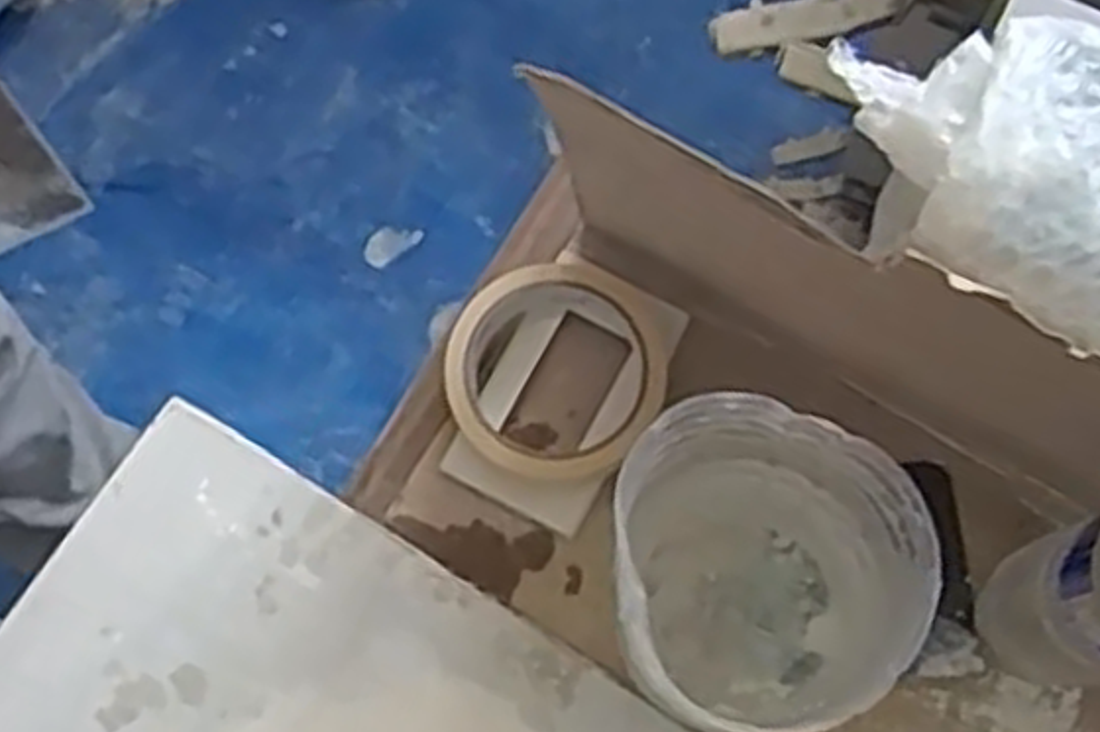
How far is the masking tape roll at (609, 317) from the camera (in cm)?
61.1
